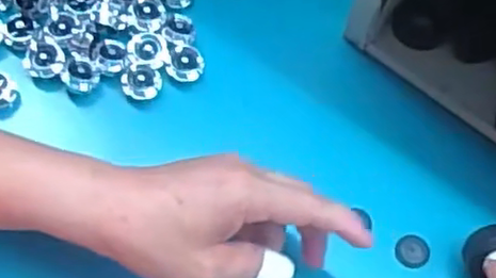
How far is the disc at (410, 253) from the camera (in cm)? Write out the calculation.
Opposite edges: (394, 251), (430, 251)
Actual span ≈ 2.2 cm
Apparent span = 430 − 394 = 36 px
Focal length ≈ 700 px
Distance from the camera = focal length × actual span ÷ apparent span = 700 × 2.2 ÷ 36 = 42.8 cm
